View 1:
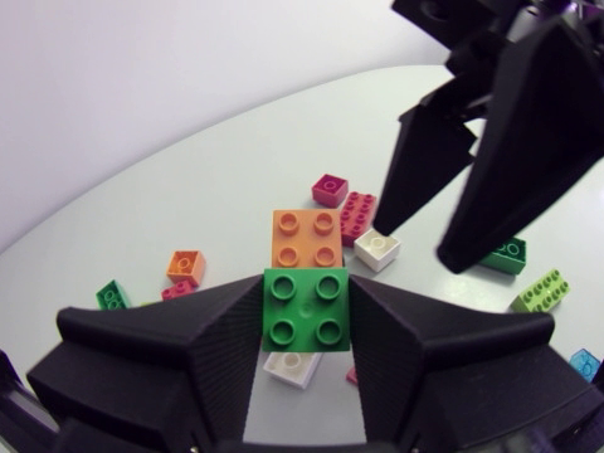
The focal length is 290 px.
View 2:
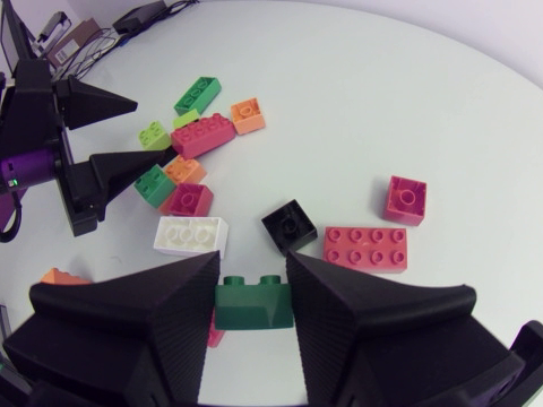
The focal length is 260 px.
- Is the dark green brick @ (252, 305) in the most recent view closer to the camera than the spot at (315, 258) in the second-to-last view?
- yes
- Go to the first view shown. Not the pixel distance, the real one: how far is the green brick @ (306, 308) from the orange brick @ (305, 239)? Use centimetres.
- approximately 3.8cm
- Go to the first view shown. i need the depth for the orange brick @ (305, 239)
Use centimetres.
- approximately 13.1cm
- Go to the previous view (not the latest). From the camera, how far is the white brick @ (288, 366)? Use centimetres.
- approximately 19.1cm
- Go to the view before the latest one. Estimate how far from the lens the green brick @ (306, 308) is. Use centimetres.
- approximately 10.1cm
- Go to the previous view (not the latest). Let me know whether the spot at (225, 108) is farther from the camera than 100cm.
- no
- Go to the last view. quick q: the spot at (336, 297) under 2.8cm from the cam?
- no
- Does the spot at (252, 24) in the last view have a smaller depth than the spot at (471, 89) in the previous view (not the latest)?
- no
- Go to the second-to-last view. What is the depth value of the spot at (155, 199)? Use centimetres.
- approximately 39.4cm
